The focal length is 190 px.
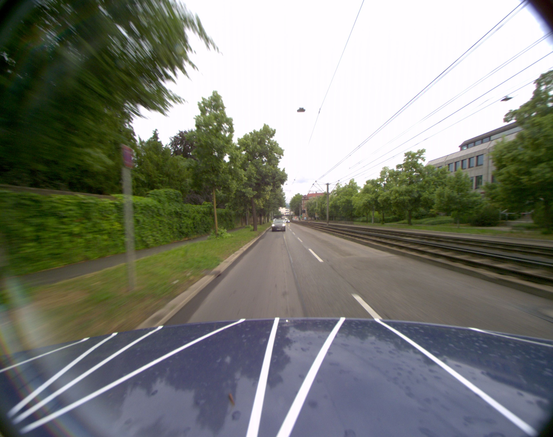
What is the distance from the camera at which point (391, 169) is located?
123 ft

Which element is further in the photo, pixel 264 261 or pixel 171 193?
pixel 171 193

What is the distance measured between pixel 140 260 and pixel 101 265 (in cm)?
119

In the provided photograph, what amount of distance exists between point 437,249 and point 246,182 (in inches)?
554

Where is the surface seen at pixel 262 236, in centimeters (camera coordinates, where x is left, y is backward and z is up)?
(141, -1879, -149)

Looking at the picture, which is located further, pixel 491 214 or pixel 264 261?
pixel 491 214

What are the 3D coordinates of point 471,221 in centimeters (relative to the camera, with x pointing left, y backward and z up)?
(-2702, -2707, -7)

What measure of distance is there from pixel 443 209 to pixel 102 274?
30.3 metres

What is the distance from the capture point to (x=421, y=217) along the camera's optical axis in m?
37.5

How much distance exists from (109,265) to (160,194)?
6.01 m

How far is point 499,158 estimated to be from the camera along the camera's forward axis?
1738 centimetres

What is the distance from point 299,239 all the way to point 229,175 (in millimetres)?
7345

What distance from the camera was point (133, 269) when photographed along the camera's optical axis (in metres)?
6.19

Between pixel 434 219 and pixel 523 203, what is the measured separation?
19.8 meters

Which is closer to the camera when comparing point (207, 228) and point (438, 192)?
point (207, 228)

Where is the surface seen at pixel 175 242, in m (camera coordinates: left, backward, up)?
(7.00, -13.29, -1.49)

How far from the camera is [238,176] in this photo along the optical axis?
14.5m

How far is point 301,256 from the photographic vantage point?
28.3ft

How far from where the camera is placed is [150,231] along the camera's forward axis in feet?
36.4

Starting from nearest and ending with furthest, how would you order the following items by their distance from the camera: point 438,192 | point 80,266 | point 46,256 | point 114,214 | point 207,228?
point 46,256 < point 80,266 < point 114,214 < point 207,228 < point 438,192

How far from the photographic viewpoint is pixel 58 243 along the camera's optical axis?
256 inches

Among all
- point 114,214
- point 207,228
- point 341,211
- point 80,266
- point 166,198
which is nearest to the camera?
point 80,266

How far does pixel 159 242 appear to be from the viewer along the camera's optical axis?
1135 cm
